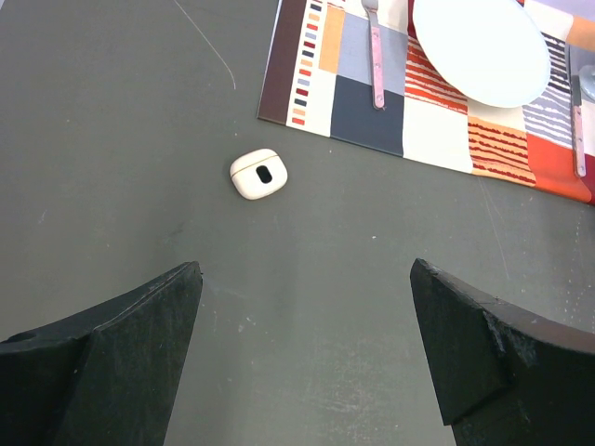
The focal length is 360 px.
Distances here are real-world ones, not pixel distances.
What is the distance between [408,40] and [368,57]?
0.238 ft

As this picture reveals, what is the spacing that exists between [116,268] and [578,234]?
54.9 cm

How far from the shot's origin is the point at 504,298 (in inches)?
16.28

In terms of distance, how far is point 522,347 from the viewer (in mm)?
73

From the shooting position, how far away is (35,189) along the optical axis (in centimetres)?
31.6

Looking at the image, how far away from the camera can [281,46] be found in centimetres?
42.7

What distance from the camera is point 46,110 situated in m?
0.337

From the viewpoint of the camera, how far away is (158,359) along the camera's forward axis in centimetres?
10.9

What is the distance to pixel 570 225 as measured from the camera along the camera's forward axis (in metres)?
0.472

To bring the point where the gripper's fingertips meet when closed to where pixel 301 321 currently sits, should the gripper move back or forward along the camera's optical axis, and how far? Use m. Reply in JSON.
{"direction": "forward", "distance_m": 0.197}

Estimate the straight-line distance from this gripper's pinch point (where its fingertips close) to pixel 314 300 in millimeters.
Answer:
214

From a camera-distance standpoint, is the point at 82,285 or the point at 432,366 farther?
the point at 82,285

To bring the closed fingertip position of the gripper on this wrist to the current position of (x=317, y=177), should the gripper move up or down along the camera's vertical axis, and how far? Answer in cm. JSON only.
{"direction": "up", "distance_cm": 6.9}

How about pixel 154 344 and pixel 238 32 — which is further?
pixel 238 32

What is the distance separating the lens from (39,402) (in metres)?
0.062

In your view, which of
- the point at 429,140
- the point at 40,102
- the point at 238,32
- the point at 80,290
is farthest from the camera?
the point at 429,140

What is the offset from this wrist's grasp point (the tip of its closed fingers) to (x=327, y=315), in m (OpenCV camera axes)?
(0.024, 0.071, 0.205)

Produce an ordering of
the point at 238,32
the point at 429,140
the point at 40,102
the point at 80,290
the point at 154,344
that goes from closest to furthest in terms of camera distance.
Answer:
1. the point at 154,344
2. the point at 80,290
3. the point at 40,102
4. the point at 238,32
5. the point at 429,140

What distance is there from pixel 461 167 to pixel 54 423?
0.461 meters

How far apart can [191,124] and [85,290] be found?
7.31 inches

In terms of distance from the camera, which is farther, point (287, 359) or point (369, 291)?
point (369, 291)

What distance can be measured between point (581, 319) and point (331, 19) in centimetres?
48.2

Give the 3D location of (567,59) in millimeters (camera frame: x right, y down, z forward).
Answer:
(414, -255, 560)

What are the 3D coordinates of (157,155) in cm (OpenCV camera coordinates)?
(-14.1, -6.6, 35.3)

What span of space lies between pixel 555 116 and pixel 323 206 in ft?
1.287

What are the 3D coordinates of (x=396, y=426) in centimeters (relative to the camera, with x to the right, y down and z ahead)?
(9.0, 19.3, 34.3)

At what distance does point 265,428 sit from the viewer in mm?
313
